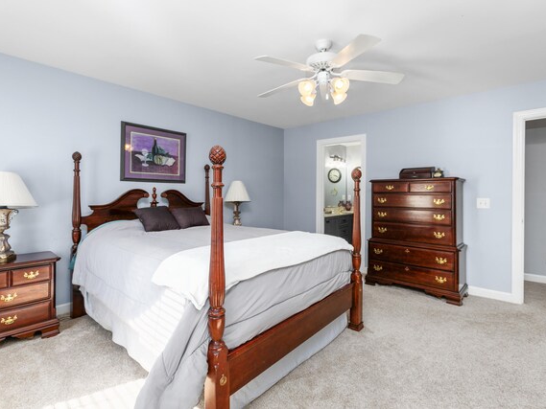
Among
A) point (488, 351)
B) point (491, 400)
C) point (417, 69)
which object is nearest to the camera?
point (491, 400)

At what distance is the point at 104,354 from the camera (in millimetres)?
2178

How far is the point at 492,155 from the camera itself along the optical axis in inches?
135

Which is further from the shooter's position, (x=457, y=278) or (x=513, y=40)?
(x=457, y=278)

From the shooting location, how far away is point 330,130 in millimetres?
4822

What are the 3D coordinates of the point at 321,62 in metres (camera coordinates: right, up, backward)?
(0.36, 1.05, -2.17)

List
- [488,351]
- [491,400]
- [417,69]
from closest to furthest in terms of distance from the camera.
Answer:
[491,400] < [488,351] < [417,69]

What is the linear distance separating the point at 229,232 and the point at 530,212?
4299mm

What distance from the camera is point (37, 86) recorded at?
9.00 ft

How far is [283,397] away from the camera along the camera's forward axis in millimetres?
1741

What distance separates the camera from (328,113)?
439 centimetres

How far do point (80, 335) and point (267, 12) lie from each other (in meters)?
2.91

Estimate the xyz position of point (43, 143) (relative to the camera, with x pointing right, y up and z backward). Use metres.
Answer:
(-2.16, 0.58, -2.78)

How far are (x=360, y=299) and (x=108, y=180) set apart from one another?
286cm

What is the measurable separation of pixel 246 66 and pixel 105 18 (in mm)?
1164

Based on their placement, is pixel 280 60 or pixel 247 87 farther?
pixel 247 87

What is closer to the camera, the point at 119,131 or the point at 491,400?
the point at 491,400

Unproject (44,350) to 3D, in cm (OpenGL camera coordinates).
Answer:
(-173, -111, -224)

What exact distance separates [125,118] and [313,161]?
294cm

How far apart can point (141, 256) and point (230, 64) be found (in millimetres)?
1879

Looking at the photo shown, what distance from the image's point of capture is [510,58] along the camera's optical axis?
2.65 metres

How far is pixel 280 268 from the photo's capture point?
182 cm

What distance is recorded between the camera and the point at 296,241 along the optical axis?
2.27 metres
